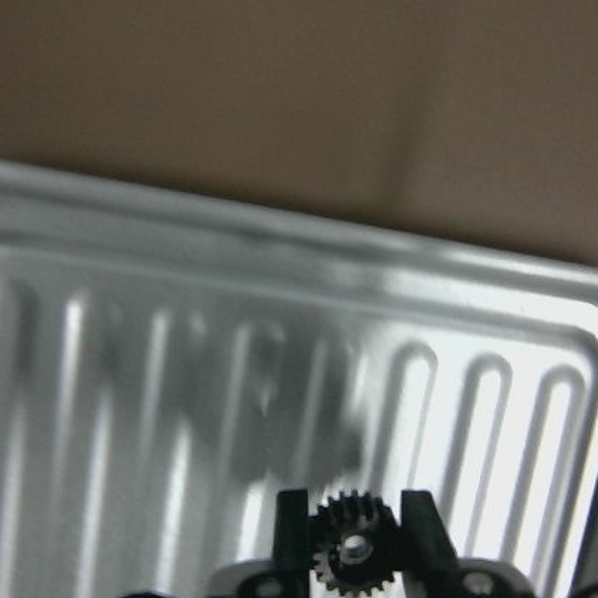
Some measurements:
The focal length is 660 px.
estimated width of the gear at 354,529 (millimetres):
17
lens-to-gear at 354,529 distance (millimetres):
137
